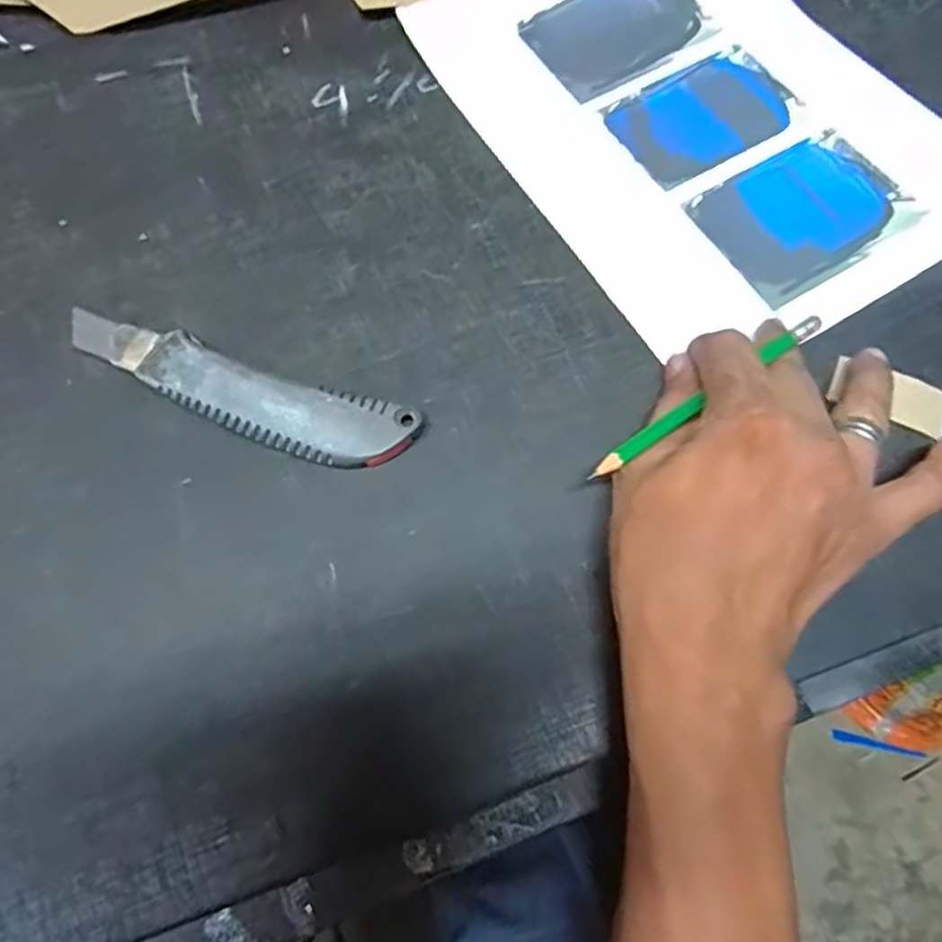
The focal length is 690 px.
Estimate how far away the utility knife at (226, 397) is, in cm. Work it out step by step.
Edge pixels: (71, 332), (410, 446)
Physical size across the line of sight ≈ 16.4 cm
Apparent size = sqrt((410 - 71)^2 + (446 - 332)^2) = 358 px
Distance from the camera = focal length * physical size / apparent size = 690 * 16.4 / 358 = 31.6 cm
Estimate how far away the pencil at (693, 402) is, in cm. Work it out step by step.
Edge pixels: (586, 479), (820, 318)
Physical size across the line of sight ≈ 11.7 cm
Apparent size = sqrt((820 - 586)^2 + (479 - 318)^2) = 284 px
Distance from the camera = focal length * physical size / apparent size = 690 * 11.7 / 284 = 28.4 cm
